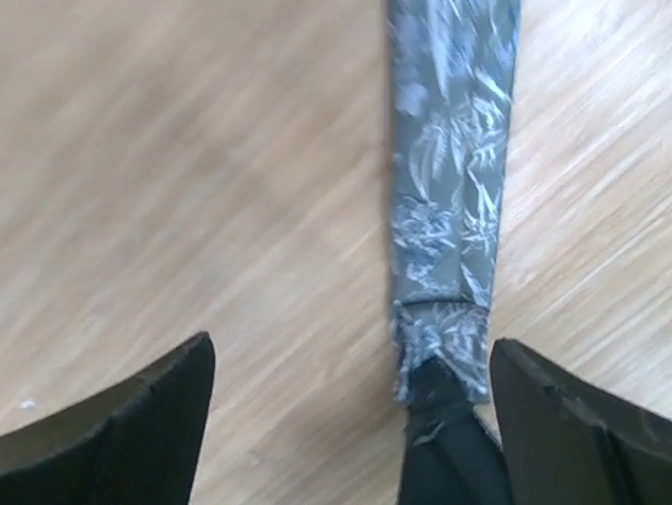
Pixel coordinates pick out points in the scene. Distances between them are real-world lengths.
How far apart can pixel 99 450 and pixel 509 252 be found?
221 mm

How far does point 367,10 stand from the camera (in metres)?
0.23

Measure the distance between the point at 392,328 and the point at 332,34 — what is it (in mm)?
137

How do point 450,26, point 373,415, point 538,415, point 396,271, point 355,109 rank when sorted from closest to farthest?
point 538,415 → point 450,26 → point 355,109 → point 396,271 → point 373,415

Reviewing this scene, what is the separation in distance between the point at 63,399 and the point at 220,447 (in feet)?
0.28

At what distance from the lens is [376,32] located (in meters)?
0.24

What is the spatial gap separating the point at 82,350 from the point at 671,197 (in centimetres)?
29.3

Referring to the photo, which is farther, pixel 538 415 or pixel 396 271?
pixel 396 271

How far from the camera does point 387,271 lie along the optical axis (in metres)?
0.27

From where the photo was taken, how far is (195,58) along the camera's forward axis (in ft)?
0.79

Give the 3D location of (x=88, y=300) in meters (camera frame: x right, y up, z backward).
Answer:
(-0.118, -0.023, -0.279)

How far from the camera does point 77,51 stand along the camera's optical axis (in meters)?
0.24

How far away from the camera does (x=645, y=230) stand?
263mm

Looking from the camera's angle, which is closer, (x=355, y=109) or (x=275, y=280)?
(x=355, y=109)

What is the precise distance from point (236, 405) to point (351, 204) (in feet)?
0.40

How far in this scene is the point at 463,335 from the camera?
0.26 m

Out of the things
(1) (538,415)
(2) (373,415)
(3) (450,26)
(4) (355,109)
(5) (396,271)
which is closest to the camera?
(1) (538,415)

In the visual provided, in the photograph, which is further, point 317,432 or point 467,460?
point 317,432

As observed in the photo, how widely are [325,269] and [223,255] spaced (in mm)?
48

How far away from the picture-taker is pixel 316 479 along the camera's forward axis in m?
0.32

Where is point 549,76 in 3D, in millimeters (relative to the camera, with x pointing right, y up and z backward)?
(91, 75, -240)

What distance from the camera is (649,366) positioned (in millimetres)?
287

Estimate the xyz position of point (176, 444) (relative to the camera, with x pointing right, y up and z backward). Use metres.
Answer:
(-0.032, -0.039, -0.115)
